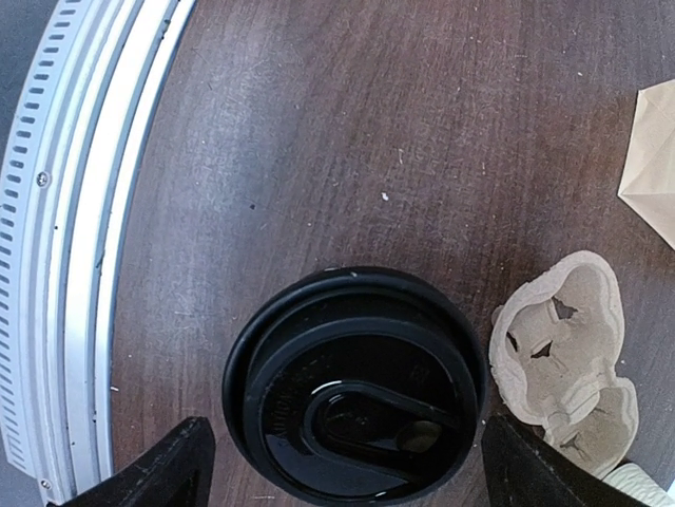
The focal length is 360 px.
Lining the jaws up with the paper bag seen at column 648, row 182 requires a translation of 226 mm right and 55 mm up.
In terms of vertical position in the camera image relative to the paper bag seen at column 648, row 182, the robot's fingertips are further down.
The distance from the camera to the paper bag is 196 mm.
